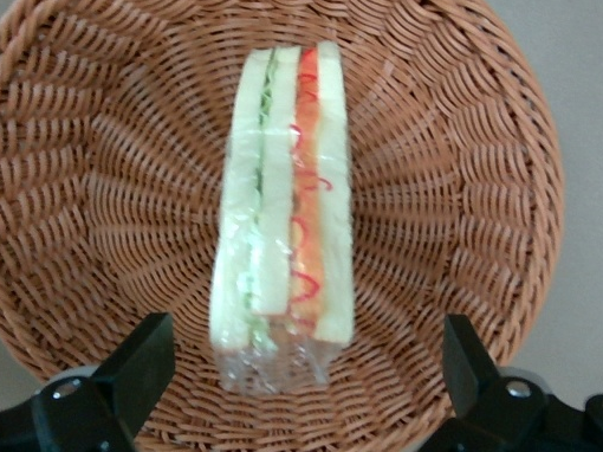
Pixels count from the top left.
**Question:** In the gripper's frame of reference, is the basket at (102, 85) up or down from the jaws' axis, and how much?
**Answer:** It's 85 mm up in the gripper's frame.

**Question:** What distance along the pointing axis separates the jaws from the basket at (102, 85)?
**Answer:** 98 mm in the pointing direction.

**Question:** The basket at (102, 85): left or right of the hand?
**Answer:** The answer is left.

